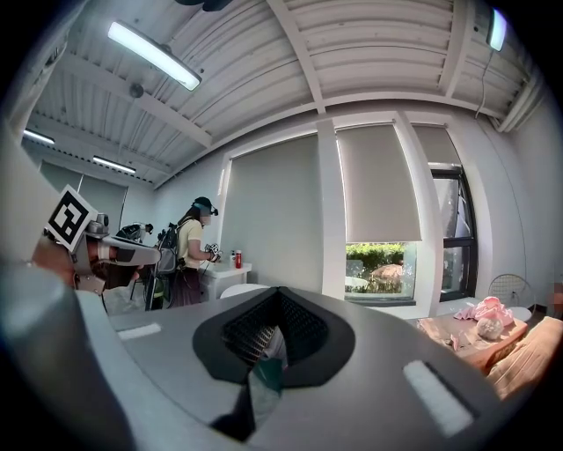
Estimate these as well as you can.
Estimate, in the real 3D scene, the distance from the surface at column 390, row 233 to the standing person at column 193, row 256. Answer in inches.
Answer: Somewhere around 70.3 in.
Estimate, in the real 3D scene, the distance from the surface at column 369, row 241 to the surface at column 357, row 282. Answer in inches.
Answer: Somewhere around 20.3 in.
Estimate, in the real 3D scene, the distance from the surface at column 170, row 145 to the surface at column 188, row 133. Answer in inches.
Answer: Somewhere around 35.0 in.
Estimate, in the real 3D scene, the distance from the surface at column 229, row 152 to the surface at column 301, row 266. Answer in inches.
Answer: Somewhere around 82.6 in.
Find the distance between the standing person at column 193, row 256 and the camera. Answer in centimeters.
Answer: Roughly 95.7 cm.
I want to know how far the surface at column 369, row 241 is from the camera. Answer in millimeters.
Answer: 1154 mm, roughly.
